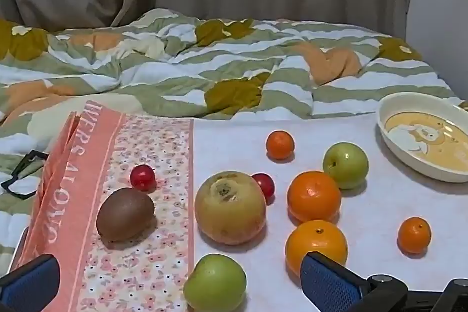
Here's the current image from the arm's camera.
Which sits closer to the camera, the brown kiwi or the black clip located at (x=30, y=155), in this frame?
The nearer to the camera, of the brown kiwi and the black clip located at (x=30, y=155), is the brown kiwi.

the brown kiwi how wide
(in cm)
The width across the brown kiwi works out to 6.4 centimetres.

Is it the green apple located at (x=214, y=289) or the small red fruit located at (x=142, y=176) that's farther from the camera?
Given the green apple located at (x=214, y=289) and the small red fruit located at (x=142, y=176), the farther one from the lens is the small red fruit.

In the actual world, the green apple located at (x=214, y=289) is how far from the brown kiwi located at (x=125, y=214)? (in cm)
The direct distance between the green apple located at (x=214, y=289) and the brown kiwi located at (x=125, y=214) works out to 12.8 centimetres.

